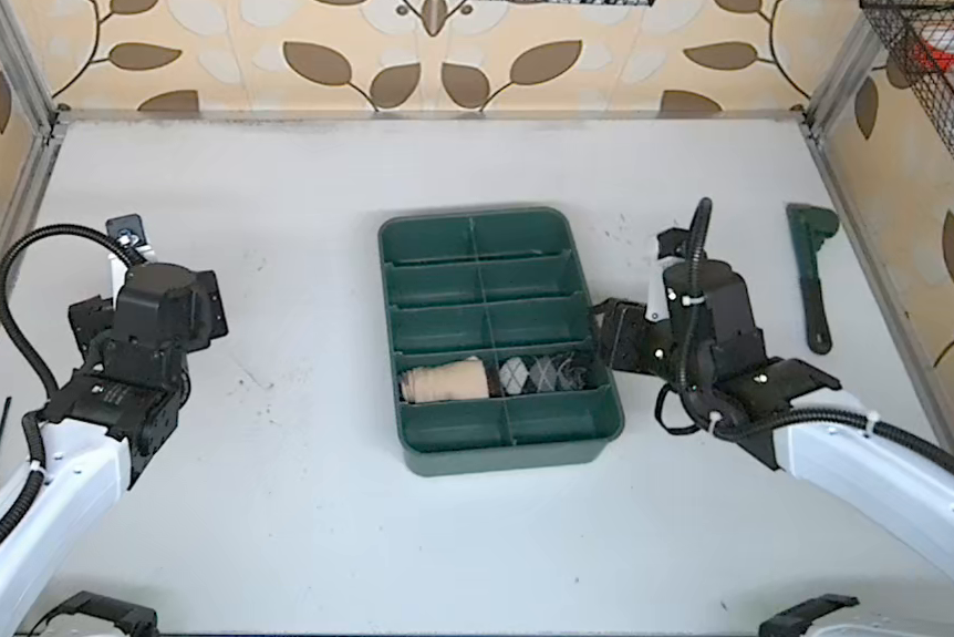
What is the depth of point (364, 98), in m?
1.24
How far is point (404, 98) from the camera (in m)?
1.25
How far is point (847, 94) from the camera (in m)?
1.20
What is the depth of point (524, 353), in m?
0.91
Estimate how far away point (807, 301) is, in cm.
101.1
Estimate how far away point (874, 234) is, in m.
1.15
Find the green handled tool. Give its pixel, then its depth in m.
(807, 226), 1.073 m
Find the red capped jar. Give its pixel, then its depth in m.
(943, 48), 0.821 m
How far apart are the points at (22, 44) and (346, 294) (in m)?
0.60
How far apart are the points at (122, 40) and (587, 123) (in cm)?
68.8
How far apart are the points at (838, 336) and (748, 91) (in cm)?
41.2
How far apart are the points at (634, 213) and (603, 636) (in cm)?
52.8
